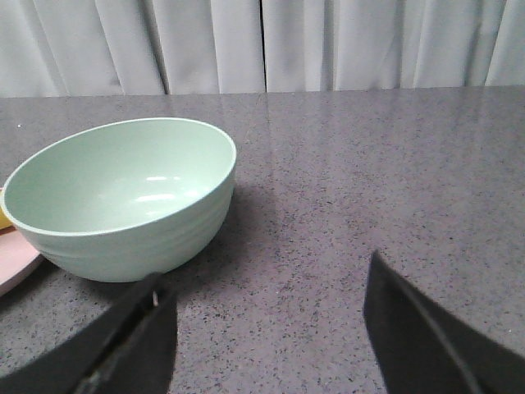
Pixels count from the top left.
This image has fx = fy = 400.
For a person standing where the camera is and facing the same way, which hand, left or right, is nearer to the pink plate at (13, 256)? Return JSON. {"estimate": "left"}
Where, right or left, would the bowl at (120, 200) be in a top-bottom flipped copy of the picture? Return JSON. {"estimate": "left"}
